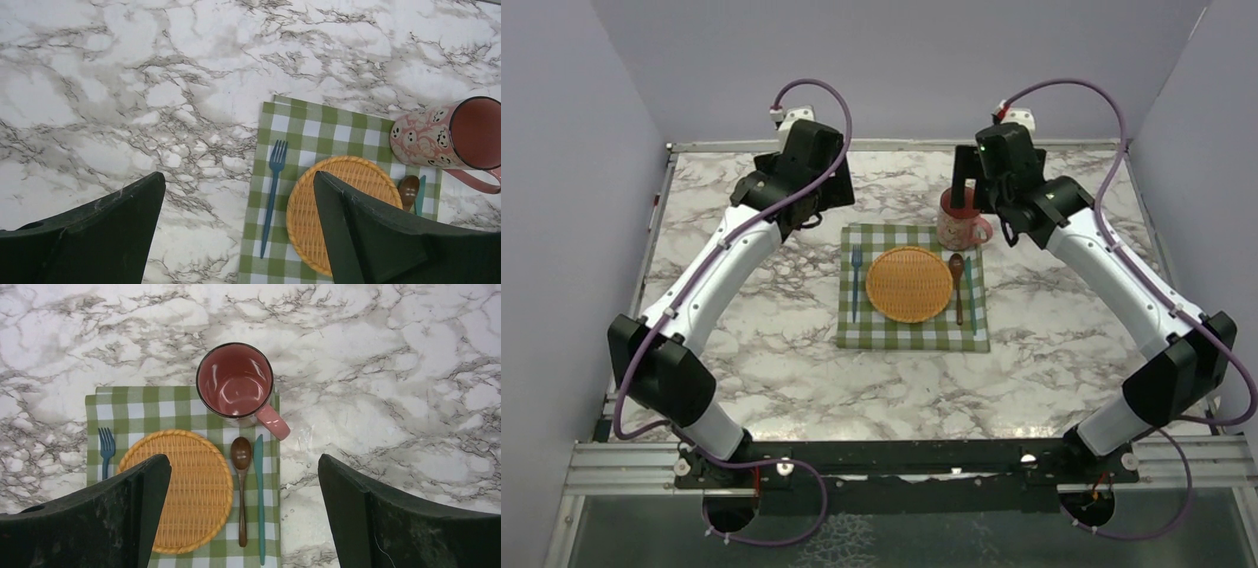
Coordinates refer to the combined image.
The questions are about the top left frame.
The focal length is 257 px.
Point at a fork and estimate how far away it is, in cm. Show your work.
Location: (272, 189)
Opposite edges: (263, 258), (280, 140)
Apparent size = sqrt((280 - 263)^2 + (258 - 140)^2) = 119 px
True size ≈ 17.7 cm
Depth = focal length * true size / apparent size = 257 * 17.7 / 119 = 38.2 cm
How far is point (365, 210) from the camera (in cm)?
8.8
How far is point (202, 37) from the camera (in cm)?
39.2
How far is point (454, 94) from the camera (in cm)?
42.6
